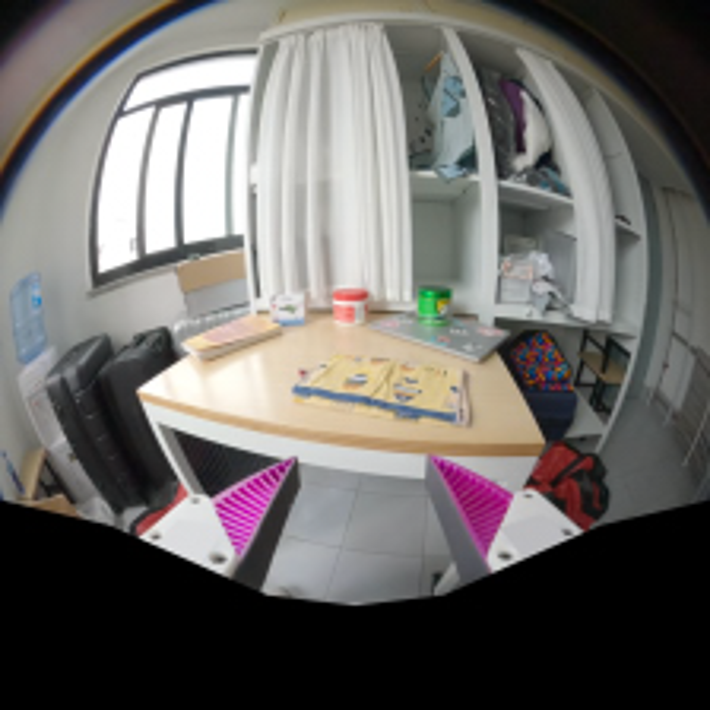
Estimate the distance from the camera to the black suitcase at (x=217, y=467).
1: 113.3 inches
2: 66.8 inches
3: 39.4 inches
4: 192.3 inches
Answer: 3
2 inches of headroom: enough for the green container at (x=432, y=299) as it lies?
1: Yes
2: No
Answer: 2
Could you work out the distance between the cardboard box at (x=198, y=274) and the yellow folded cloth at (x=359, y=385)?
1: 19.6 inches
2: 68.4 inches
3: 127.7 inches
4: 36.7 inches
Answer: 4
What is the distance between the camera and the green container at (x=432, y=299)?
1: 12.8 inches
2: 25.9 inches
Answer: 2
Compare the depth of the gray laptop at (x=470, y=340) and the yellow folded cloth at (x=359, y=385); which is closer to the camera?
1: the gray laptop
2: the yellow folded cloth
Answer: 2
